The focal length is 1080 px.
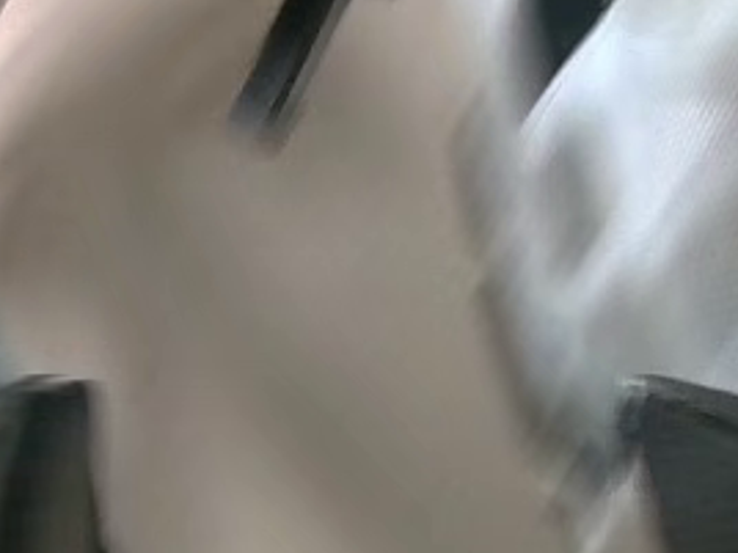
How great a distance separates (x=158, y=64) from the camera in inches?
13.08

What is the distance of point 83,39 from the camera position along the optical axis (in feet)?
1.202

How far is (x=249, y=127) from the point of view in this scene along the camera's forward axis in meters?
0.215

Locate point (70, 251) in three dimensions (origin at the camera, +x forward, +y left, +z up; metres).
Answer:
(0.344, 0.098, 0.008)

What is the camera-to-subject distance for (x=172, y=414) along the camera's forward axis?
11.52 inches

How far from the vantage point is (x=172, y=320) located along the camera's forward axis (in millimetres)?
301

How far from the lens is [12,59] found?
39.6 cm

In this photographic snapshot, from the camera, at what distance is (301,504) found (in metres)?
0.254

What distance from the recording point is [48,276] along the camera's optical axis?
351 millimetres

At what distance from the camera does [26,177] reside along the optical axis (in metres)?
0.373
